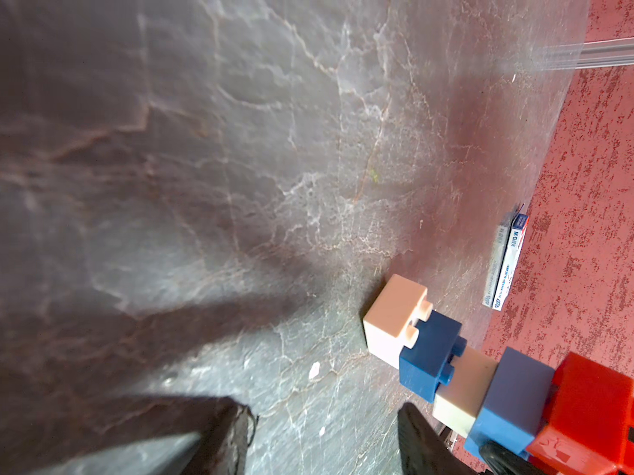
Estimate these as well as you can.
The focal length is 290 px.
After a 1.6 cm push forward along its pointing axis, is the end effector still shy of the blue brick at (425, 368)?
A) No
B) Yes
Answer: B) Yes
Could you tell me how far to the left or right the blue brick at (425, 368) is from the fingers?
A) left: 4.9 cm
B) right: 4.9 cm
Answer: B) right: 4.9 cm
